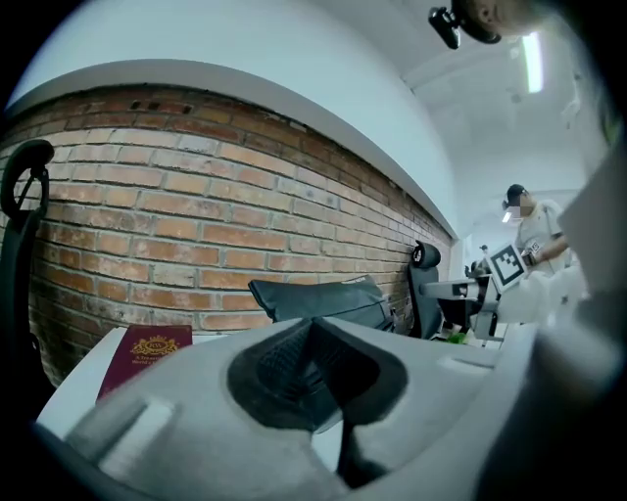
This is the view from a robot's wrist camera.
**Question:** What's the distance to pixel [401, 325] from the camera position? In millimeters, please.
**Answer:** 885 millimeters, roughly.

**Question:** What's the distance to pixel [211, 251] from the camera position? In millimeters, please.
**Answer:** 332 millimeters, roughly.

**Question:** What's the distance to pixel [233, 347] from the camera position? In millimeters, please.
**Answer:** 64 millimeters, roughly.

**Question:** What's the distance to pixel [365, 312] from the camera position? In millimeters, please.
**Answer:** 254 millimeters, roughly.

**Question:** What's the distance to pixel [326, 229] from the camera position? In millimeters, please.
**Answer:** 519 millimeters, roughly.

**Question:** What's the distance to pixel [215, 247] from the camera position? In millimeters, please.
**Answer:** 338 millimeters, roughly.

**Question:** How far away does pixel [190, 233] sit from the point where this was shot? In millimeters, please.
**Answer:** Pixel [190, 233] sits about 304 millimeters away.

